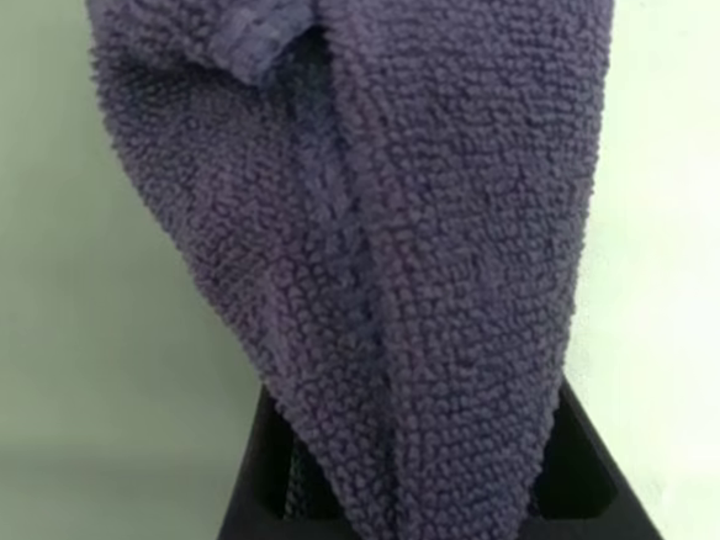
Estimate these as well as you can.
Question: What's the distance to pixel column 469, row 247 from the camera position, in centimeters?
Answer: The depth is 7.4 cm.

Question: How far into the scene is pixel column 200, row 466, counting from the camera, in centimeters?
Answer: Approximately 14.1 cm.

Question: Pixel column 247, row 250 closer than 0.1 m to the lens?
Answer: yes

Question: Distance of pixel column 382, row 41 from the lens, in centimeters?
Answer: Close to 7.3 cm.

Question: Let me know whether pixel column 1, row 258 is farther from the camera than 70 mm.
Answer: yes

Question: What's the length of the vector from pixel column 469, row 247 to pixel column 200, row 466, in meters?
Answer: Best guess: 0.085 m.

